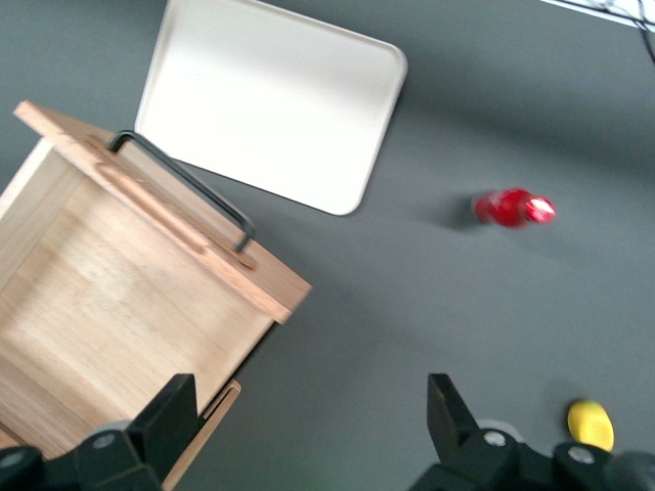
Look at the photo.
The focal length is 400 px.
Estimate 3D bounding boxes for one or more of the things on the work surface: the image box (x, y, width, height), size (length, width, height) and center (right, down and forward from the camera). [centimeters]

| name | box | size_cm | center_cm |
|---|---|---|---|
| red bottle | [473, 188, 83, 40] | [4.5, 4.3, 19.1] | [22.9, -5.1, 51.8] |

